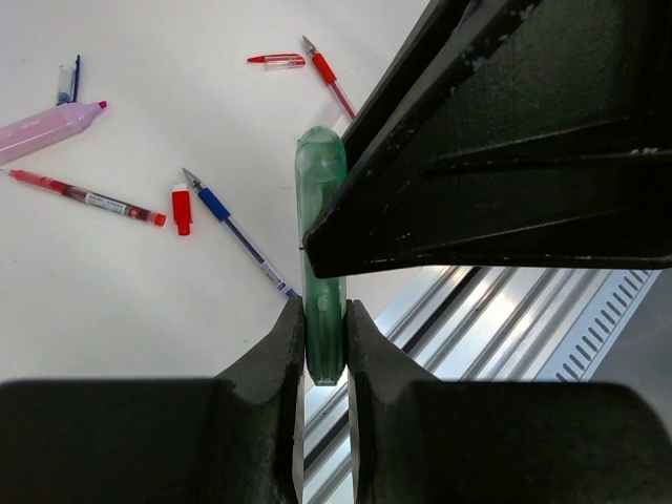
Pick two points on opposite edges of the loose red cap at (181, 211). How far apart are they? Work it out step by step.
Real size ≈ 4.2 cm
Opposite edges: (178, 184), (185, 236)
Apparent size = √((185 - 178)² + (236 - 184)²) = 52 px
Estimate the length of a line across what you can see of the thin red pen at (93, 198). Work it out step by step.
Real size ≈ 11.8 cm
Opposite edges: (10, 172), (165, 222)
Apparent size = √((165 - 10)² + (222 - 172)²) = 163 px
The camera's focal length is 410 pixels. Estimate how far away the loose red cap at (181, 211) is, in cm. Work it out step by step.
Depth = focal length × real size / apparent size = 410 × 4.2 / 52 = 33.1 cm
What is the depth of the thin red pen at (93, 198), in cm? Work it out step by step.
Depth = focal length × real size / apparent size = 410 × 11.8 / 163 = 29.7 cm
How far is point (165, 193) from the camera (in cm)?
32.4
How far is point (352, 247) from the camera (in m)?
0.096
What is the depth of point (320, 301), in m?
0.119
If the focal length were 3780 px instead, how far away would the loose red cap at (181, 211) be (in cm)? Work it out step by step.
Depth = focal length × real size / apparent size = 3780 × 4.2 / 52 = 305.3 cm
